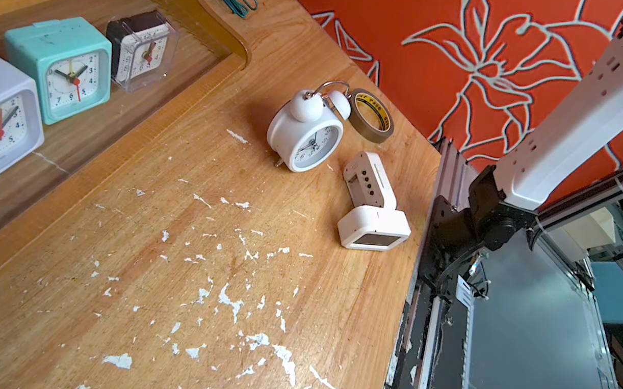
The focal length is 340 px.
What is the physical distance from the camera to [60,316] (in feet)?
0.789

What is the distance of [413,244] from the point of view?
51.9 centimetres

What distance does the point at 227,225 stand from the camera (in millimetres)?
352

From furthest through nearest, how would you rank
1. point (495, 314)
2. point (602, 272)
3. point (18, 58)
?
1. point (602, 272)
2. point (495, 314)
3. point (18, 58)

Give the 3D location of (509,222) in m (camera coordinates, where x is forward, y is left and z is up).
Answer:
(0.459, -0.270, -0.036)

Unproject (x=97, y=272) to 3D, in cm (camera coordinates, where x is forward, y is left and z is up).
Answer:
(26.7, 16.6, -5.7)

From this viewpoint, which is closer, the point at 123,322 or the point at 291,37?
the point at 123,322

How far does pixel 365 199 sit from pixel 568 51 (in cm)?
50.6

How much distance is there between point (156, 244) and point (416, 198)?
42.7 centimetres

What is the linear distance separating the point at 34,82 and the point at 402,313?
41.8 centimetres

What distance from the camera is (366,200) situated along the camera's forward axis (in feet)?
1.518

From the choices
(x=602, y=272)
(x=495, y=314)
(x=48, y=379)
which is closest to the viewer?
(x=48, y=379)

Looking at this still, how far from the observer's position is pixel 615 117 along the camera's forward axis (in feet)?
1.142

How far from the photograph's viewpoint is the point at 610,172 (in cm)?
70.2

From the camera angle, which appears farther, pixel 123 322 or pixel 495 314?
pixel 495 314

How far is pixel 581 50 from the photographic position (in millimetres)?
631

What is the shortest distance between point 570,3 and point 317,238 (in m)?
0.601

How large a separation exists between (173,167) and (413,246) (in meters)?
0.352

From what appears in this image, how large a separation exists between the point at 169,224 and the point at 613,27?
77.1 cm

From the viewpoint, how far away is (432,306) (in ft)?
1.560

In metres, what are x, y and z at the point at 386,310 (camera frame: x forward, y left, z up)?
(0.419, -0.094, -0.137)

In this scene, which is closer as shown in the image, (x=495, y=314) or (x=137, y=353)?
(x=137, y=353)

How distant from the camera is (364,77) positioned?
0.698 metres
